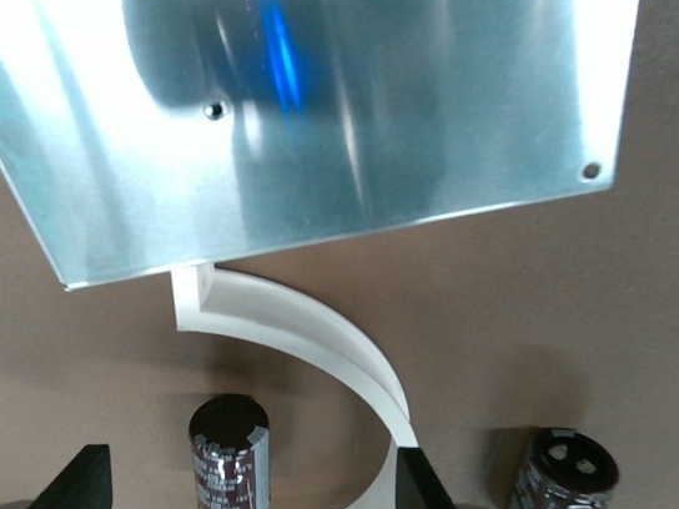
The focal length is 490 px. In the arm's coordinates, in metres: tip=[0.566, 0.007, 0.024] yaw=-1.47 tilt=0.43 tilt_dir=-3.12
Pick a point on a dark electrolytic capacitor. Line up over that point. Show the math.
Dark electrolytic capacitor: at (227, 467)
Spot straight below the gripper: (255, 447)
Gap right in the image ≈ -0.010 m
Gap up in the image ≈ -0.004 m
Image right, in the arm's axes = (cos(yaw), sin(yaw)) = (cos(-1.47), sin(-1.47)) = (0.101, -0.995)
Image up, in the arm's axes = (-sin(yaw), cos(yaw)) = (0.995, 0.101)
Move = gap right × image right + gap up × image up = -0.010 × (0.101, -0.995) + (-0.004) × (0.995, 0.101) = (-0.005, 0.010) m
Goal = tip + move = (0.566, 0.007) + (-0.005, 0.010) = (0.561, 0.017) m
Distance to move = √((-0.005)² + 0.010²) = 0.011 m
Lined up already (within 0.02 m)? 0.011 < 0.02, so yes
